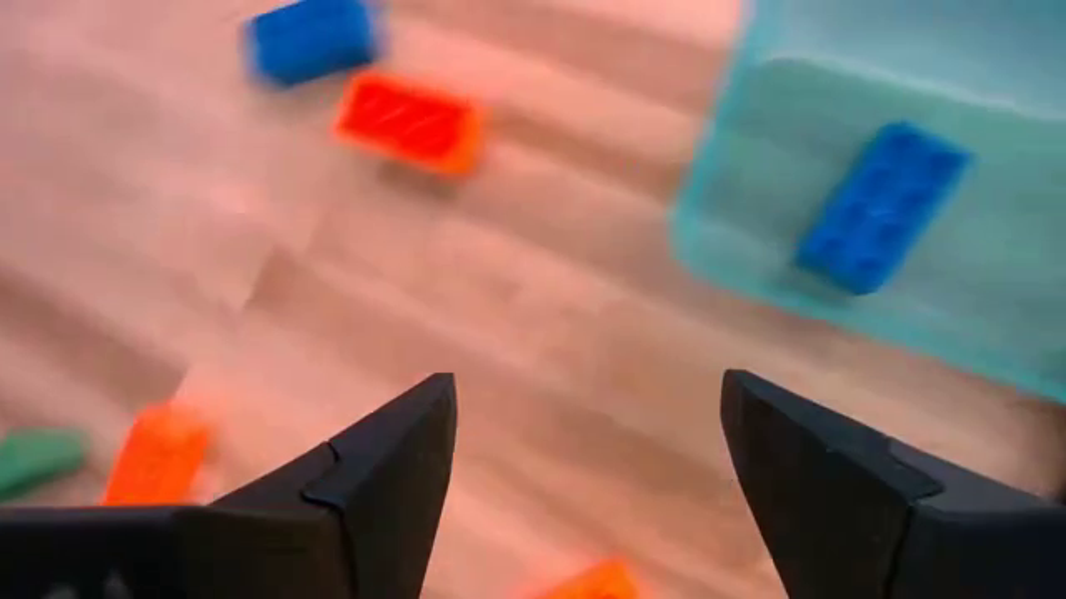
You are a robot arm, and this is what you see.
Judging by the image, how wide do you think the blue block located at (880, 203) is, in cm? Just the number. 3.6
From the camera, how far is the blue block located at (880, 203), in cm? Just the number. 21.7
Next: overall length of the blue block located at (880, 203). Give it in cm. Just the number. 6.9
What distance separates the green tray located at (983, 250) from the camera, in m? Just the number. 0.229
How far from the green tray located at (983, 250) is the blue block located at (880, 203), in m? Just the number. 0.056
